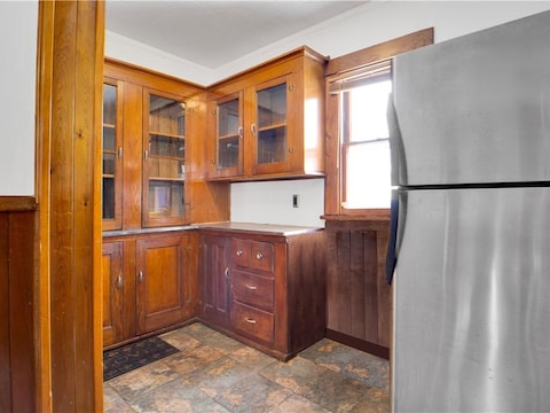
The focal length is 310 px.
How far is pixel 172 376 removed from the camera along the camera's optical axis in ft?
6.83

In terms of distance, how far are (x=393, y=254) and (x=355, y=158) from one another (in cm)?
141

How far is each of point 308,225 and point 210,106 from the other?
5.17 ft

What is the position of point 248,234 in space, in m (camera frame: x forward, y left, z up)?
(2.45, 0.20, -0.22)

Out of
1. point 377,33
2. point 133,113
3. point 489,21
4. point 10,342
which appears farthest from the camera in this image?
point 133,113

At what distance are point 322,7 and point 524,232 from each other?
2206 millimetres

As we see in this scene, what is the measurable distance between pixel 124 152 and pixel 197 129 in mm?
737

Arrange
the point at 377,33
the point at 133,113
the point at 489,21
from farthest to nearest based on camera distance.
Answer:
1. the point at 133,113
2. the point at 377,33
3. the point at 489,21

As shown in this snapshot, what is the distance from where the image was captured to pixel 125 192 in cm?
266

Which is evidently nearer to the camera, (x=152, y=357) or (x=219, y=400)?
(x=219, y=400)

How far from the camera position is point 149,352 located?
7.94 ft

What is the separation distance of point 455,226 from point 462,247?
0.07 meters

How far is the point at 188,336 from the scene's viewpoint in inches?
105

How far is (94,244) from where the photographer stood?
101 cm

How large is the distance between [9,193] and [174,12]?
84.3 inches

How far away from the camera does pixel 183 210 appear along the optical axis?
3.05 meters

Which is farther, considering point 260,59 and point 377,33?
point 260,59

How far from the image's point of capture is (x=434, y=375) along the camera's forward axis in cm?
101

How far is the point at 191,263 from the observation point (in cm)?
292

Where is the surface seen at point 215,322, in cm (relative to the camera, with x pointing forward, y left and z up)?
(275, 51, -103)

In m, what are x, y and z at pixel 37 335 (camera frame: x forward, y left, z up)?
(0.94, 0.69, -0.38)

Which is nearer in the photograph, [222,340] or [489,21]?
[489,21]

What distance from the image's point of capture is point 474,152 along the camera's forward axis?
93cm
